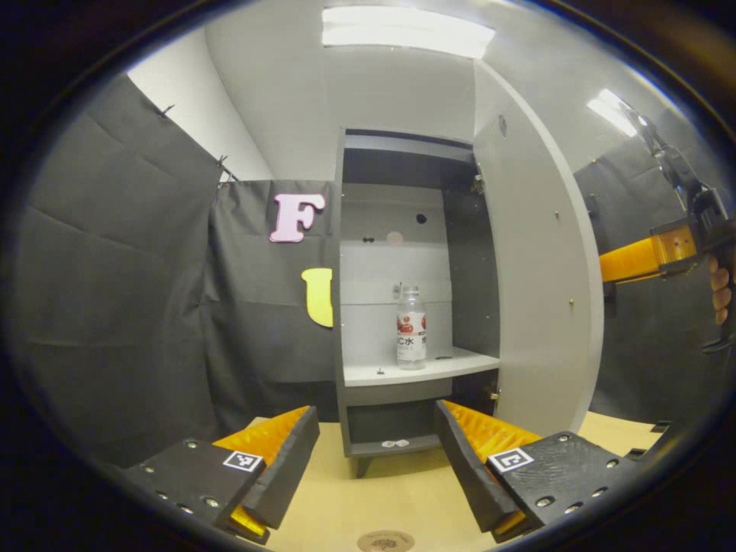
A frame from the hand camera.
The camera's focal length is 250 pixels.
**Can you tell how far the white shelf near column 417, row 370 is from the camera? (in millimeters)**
441

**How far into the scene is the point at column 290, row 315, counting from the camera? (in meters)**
0.909

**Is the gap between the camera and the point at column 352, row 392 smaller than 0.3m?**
nope

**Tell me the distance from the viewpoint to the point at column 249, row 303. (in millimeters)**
887

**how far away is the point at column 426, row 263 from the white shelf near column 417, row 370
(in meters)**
0.385

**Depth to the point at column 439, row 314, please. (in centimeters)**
69.6

